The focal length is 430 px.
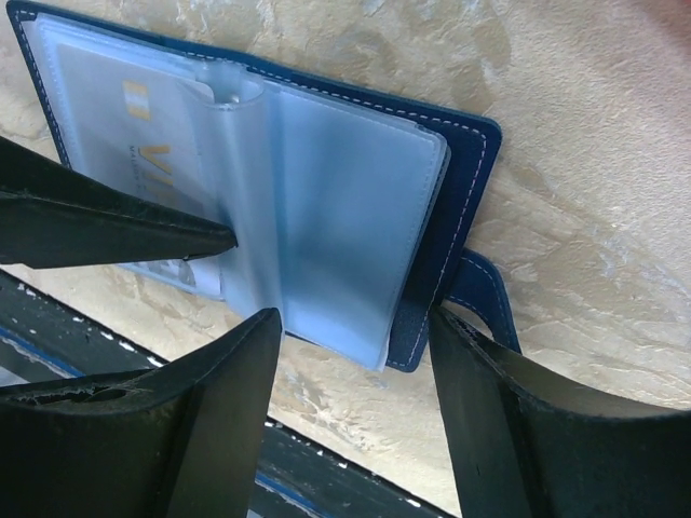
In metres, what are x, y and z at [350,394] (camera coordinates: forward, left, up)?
(0.196, 0.002, -0.060)

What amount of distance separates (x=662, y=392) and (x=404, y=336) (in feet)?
0.283

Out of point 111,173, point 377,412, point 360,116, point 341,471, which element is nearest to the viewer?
point 360,116

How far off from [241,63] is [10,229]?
76mm

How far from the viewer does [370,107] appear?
0.380ft

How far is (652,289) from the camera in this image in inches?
4.72

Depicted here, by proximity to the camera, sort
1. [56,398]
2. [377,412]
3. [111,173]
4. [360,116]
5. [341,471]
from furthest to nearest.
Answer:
[341,471] > [377,412] > [111,173] > [360,116] > [56,398]

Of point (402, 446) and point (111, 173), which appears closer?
point (111, 173)

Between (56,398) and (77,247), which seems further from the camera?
(77,247)

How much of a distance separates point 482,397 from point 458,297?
58 millimetres

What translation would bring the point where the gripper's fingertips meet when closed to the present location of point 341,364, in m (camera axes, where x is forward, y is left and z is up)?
(0.037, 0.004, -0.025)

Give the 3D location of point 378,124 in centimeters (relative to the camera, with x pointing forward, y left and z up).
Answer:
(11.3, -0.6, 3.7)

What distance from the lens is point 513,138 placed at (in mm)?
111

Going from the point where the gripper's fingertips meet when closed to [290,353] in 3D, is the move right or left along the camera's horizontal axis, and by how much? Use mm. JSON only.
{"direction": "left", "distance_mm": 28}

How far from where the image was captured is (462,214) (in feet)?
0.404

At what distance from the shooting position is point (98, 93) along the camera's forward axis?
0.448ft

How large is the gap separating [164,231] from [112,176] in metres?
0.049

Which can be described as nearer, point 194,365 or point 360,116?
point 194,365

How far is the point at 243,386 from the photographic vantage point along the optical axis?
4.24 inches

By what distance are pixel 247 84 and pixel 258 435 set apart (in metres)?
0.102

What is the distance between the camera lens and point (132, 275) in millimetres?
205

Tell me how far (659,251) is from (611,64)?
0.052 meters

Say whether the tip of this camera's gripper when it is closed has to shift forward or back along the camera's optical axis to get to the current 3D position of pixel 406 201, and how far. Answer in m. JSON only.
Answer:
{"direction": "back", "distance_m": 0.029}

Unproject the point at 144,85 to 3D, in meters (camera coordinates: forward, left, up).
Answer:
(0.129, 0.064, 0.055)

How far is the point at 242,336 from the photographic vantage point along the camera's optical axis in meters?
0.112

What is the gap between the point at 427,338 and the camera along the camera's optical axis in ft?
0.513

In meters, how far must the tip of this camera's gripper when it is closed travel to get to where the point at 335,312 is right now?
0.010
